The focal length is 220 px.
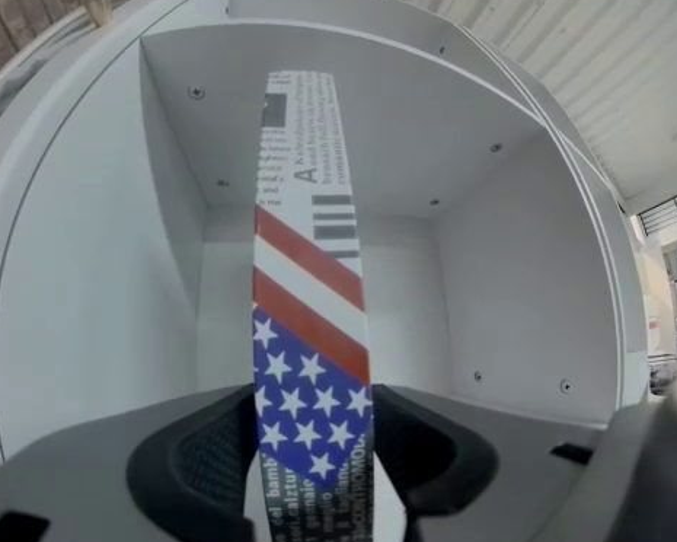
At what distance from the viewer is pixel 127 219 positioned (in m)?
0.11

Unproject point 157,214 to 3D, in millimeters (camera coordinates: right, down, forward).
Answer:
(-151, -50, 148)

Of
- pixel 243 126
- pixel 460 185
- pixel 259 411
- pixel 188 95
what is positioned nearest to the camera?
pixel 259 411

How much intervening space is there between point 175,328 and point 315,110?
0.731ft

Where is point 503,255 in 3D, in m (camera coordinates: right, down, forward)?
(0.213, -0.021, 0.255)

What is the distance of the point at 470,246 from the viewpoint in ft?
1.01

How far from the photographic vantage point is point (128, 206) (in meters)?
0.11

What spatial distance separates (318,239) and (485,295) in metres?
0.30

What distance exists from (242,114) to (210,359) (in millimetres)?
275

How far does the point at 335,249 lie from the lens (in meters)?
0.07

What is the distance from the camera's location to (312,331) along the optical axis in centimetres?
6.5

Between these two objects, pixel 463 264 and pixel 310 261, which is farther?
pixel 463 264

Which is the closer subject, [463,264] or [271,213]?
[271,213]

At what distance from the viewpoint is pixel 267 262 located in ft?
0.23

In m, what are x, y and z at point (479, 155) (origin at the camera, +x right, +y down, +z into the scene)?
(0.174, -0.141, 0.233)

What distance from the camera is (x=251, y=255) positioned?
0.928 ft

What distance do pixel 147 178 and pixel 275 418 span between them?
188 mm

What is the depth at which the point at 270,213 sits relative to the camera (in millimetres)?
73

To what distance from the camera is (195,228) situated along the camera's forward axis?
0.781 ft

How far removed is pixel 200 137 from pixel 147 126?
0.07 m

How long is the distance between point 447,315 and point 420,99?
0.31m

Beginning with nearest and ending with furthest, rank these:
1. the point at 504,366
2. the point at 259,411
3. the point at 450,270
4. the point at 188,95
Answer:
the point at 259,411 → the point at 188,95 → the point at 504,366 → the point at 450,270

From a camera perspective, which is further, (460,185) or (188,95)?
(460,185)
